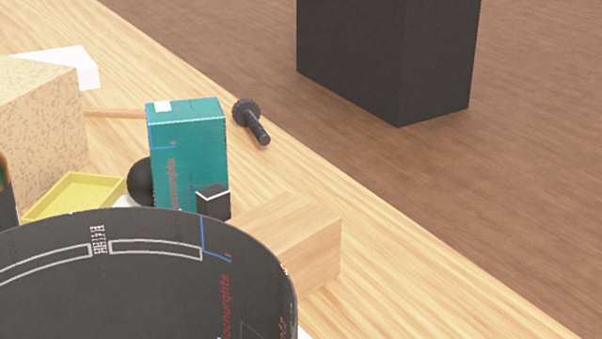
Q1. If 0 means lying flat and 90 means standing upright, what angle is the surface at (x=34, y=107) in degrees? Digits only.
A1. 90

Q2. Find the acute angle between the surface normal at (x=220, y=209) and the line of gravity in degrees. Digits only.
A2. 90

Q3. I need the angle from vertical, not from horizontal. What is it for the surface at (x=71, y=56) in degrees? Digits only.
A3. 90

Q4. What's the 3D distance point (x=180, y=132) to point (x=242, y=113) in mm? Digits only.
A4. 224

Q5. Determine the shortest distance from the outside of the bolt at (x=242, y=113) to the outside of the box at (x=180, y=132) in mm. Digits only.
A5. 105

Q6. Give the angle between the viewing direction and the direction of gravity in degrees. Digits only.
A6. 62

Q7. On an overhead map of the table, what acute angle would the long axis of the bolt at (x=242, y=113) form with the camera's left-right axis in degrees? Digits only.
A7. 71

